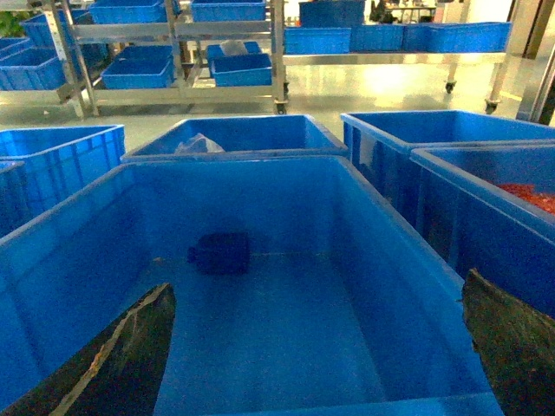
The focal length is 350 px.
Q1. Project the fingertip-to-large blue bin at pixel (340, 322) vector onto the approach axis: how long is it?
A1. 21.4 cm.

Q2. Is the large blue bin at pixel (340, 322) sitting left or right of the fingertips?
A2. Right.

